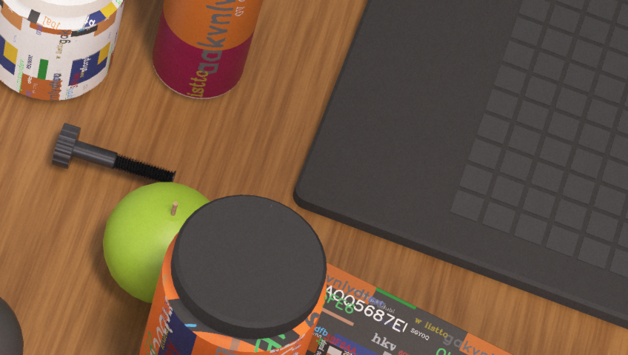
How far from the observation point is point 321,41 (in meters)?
1.51

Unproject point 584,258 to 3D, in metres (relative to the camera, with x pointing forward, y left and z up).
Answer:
(1.442, -0.152, -0.045)

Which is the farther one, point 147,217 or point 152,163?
point 152,163

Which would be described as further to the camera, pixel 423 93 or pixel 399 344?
pixel 423 93

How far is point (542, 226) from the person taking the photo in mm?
1449

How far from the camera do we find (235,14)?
4.590ft

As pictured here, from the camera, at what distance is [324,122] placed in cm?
146.1

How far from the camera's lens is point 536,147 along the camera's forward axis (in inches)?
58.18

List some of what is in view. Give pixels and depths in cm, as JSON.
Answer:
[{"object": "jar", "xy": [238, 282], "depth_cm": 123.3}]

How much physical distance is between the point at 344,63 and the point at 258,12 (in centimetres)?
8.8

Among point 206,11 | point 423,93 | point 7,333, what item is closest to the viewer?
point 7,333

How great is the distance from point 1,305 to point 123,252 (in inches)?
3.04

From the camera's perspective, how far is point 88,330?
1375mm

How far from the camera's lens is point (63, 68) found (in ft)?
4.65

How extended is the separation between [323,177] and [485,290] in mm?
110

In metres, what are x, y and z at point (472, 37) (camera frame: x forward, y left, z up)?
(1.514, -0.093, 0.083)

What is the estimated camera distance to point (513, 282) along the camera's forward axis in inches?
56.44

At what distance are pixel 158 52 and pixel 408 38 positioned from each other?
0.498 feet
